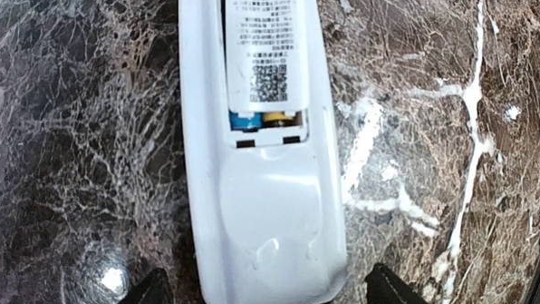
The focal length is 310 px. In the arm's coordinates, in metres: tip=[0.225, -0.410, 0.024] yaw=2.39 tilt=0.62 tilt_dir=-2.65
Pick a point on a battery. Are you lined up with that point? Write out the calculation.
Battery: at (239, 122)
Going straight down, the gripper lands at: (270, 284)
Error right in the picture ~ -0.010 m
Error up in the picture ~ 0.052 m
Picture right, in the arm's axes = (cos(yaw), sin(yaw)) = (cos(2.39), sin(2.39)) = (-0.731, 0.683)
Picture up, in the arm's axes = (-sin(yaw), cos(yaw)) = (-0.683, -0.731)
Move = error right * picture right + error up * picture up = -0.010 * (-0.731, 0.683) + 0.052 * (-0.683, -0.731) = (-0.028, -0.045) m
Target = tip + move = (0.225, -0.410) + (-0.028, -0.045) = (0.197, -0.455) m
Distance to move = sqrt((-0.028)**2 + (-0.045)**2) = 0.053 m
Lined up (within 0.02 m)? 0.053 >= 0.02, so no
